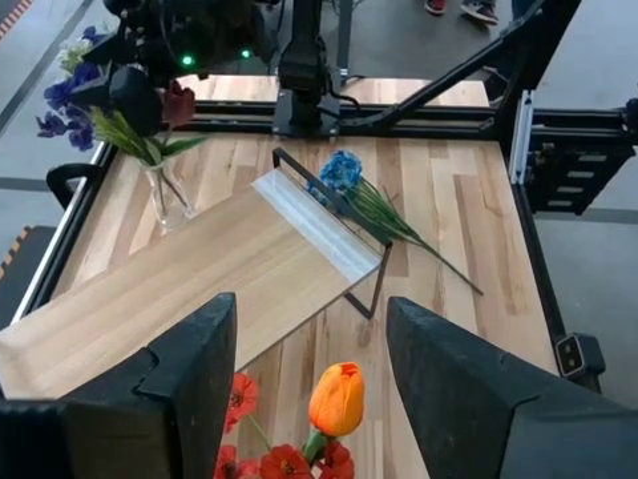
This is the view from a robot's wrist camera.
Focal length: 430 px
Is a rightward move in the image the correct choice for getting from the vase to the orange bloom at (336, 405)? Yes
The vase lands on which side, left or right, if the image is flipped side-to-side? Right
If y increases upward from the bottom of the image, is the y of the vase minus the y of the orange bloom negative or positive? Positive
